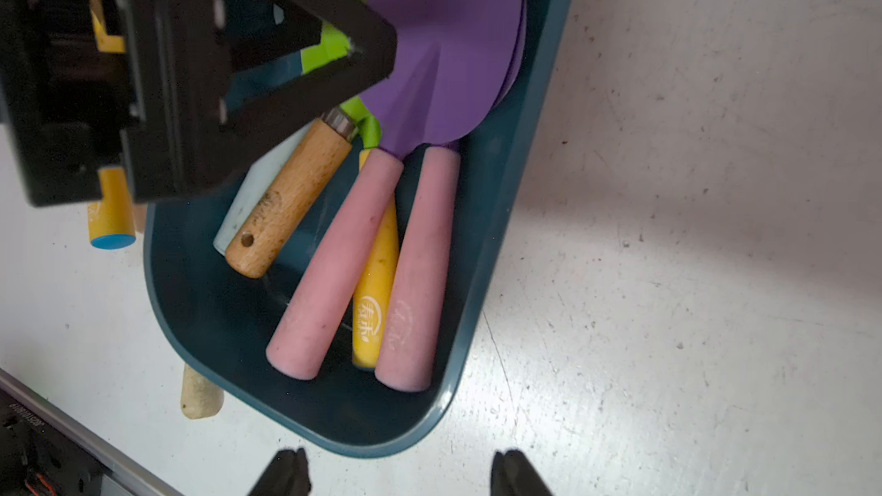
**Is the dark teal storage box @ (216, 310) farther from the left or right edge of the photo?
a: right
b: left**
a

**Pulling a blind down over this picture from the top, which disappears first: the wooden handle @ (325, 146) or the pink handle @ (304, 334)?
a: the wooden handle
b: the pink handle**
a

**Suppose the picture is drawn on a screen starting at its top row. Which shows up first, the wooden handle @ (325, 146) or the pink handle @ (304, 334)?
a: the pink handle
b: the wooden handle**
b

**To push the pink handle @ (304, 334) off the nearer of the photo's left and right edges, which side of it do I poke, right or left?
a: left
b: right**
b

